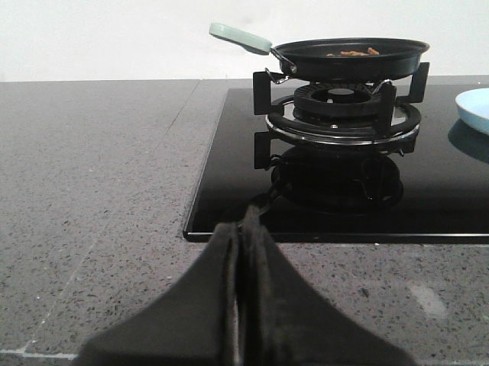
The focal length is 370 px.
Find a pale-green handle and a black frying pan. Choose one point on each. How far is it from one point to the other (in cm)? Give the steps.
Pale-green handle: pixel (239, 36), depth ≈ 35.6 cm
Black frying pan: pixel (348, 58), depth ≈ 34.1 cm
Difference in the image plane ≈ 10.2 cm
Depth difference = 35.6 - 34.1 = 1.5 cm
Distance = √(difference in the image plane² + depth difference²) = √(10.2² + 1.5²) = 10.3 cm
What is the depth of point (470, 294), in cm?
20.2
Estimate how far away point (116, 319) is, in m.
0.192
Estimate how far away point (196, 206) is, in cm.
28.7
